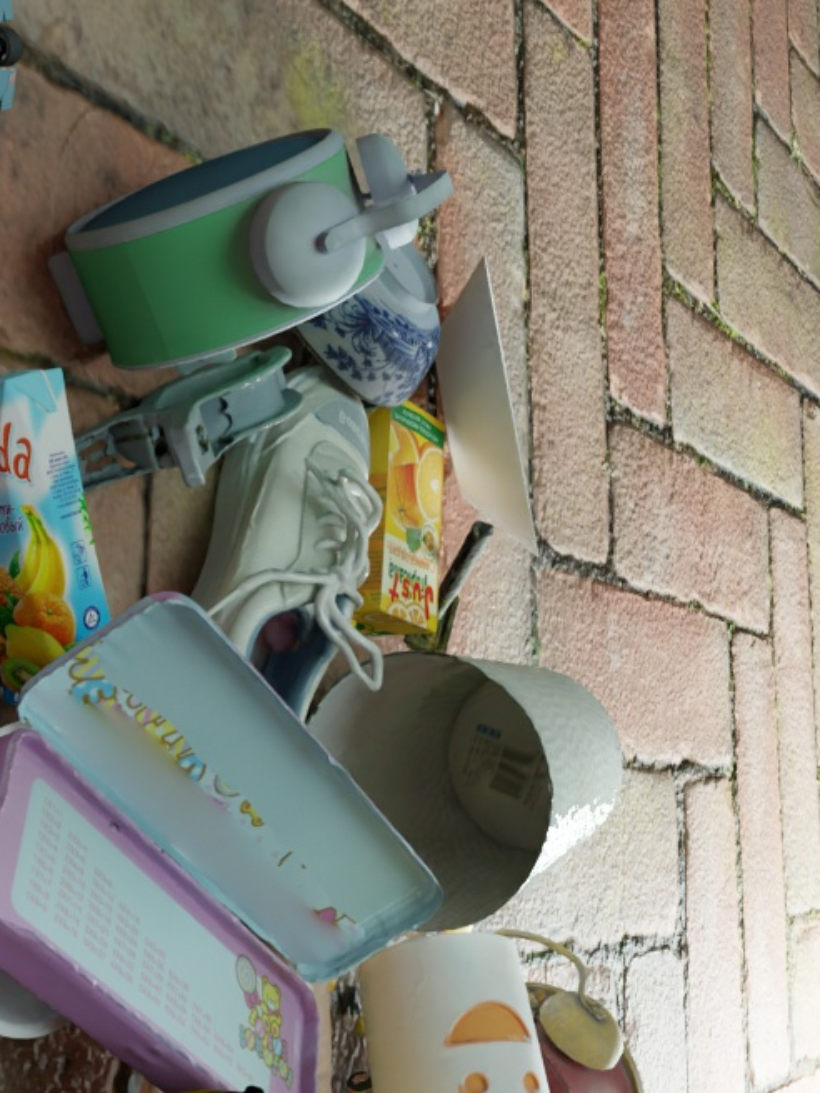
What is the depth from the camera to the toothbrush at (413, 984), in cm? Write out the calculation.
Edges: (357, 989), (486, 989)
True size parallel to the image plane ~ 7.0 cm
Size in the image = 486 - 357 = 129 px
Focal length ~ 1530 px
Distance from the camera = focal length * true size / size in the image = 1530 * 7.0 / 129 = 83.0 cm
